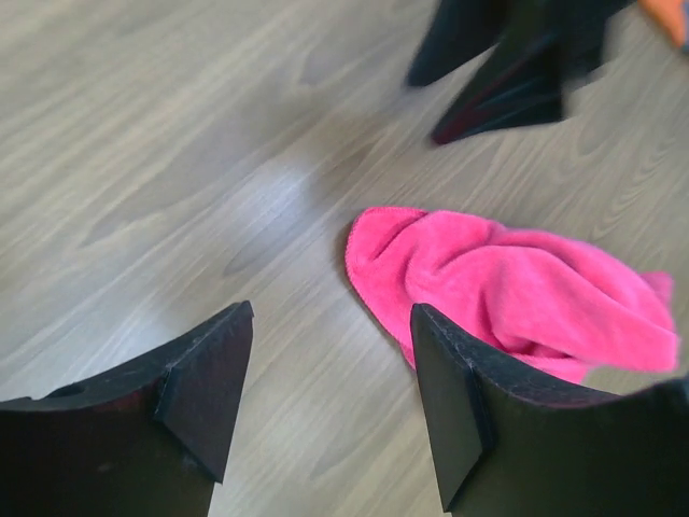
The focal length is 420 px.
The camera is separated from point (298, 415) by 30 cm.
The depth of point (201, 135) is 29 cm.
The segment joining point (421, 331) and point (298, 415) has a length of 19 cm.
Of the two, point (650, 158) and point (176, 193), the one nearest the camera is point (176, 193).
